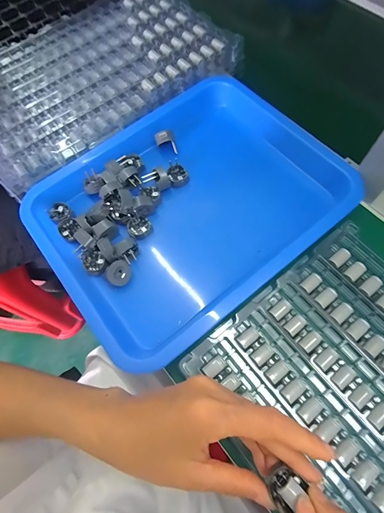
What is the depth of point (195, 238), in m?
0.33
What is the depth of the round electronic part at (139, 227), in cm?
35.5
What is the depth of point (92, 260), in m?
0.33
